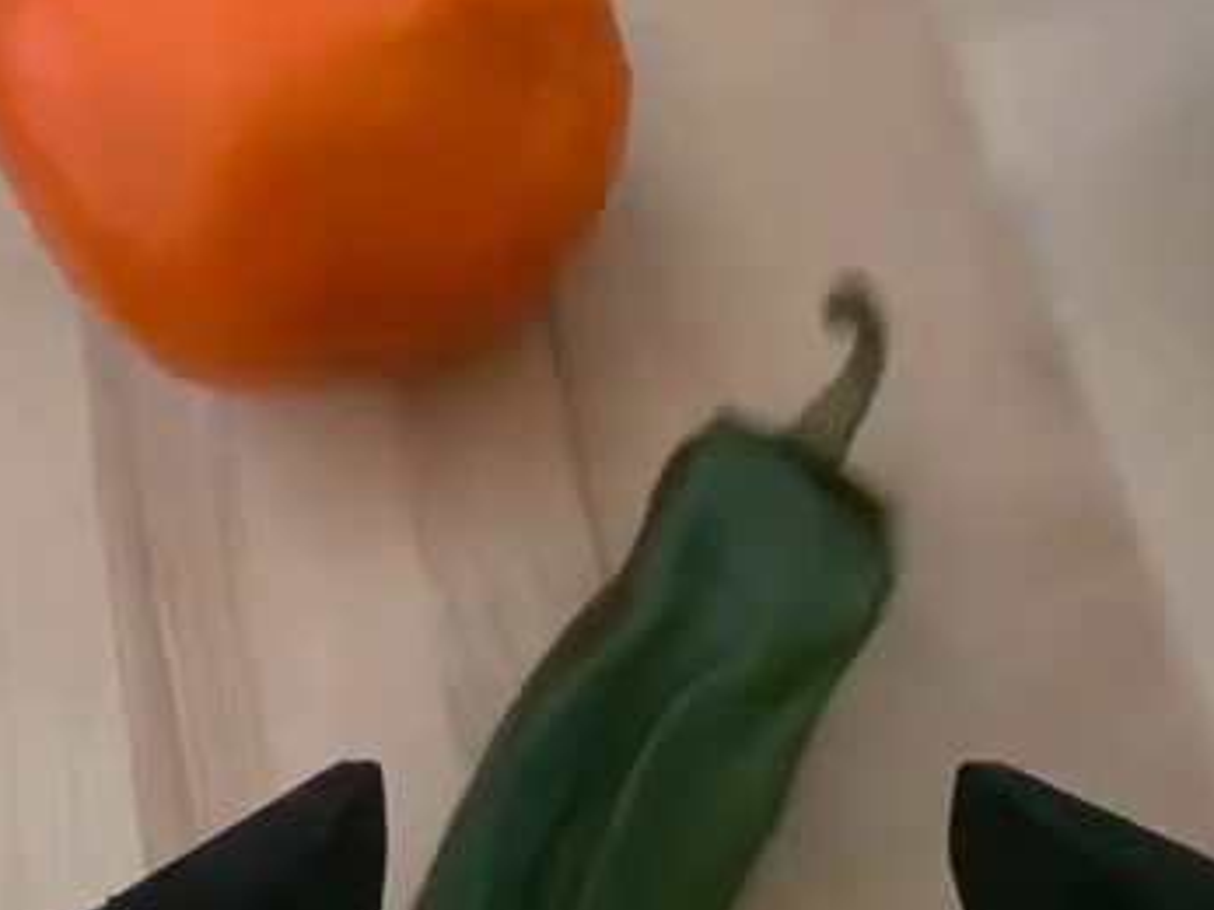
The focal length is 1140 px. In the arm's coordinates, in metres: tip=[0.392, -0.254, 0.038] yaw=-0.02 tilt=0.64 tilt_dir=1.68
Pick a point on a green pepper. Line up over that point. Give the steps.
Green pepper: at (620, 827)
Spot straight below the gripper: (665, 840)
Offset right in the picture ≈ -0.004 m
Offset up in the picture ≈ 0.002 m
Picture right, in the arm's axes = (cos(yaw), sin(yaw)) = (cos(-0.02), sin(-0.02)) = (1.000, -0.020)
Picture up, in the arm's axes = (-sin(yaw), cos(yaw)) = (0.020, 1.000)
Move = offset right × picture right + offset up × picture up = -0.004 × (1.000, -0.020) + 0.002 × (0.020, 1.000) = (-0.004, 0.002) m
Goal = tip + move = (0.392, -0.254) + (-0.004, 0.002) = (0.388, -0.252) m
Distance to move = √((-0.004)² + 0.002²) = 0.004 m
Lined up already (within 0.02 m)? 0.004 < 0.02, so yes
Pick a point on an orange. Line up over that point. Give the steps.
Orange: at (299, 162)
Spot straight below the gripper: (665, 840)
Offset right in the picture ≈ -0.034 m
Offset up in the picture ≈ 0.065 m
Picture right, in the arm's axes = (cos(yaw), sin(yaw)) = (cos(-0.02), sin(-0.02)) = (1.000, -0.020)
Picture up, in the arm's axes = (-sin(yaw), cos(yaw)) = (0.020, 1.000)
Move = offset right × picture right + offset up × picture up = -0.034 × (1.000, -0.020) + 0.065 × (0.020, 1.000) = (-0.033, 0.066) m
Goal = tip + move = (0.392, -0.254) + (-0.033, 0.066) = (0.359, -0.188) m
Distance to move = √((-0.033)² + 0.066²) = 0.074 m
Lined up already (within 0.02 m)? 0.074 ≥ 0.02, so no
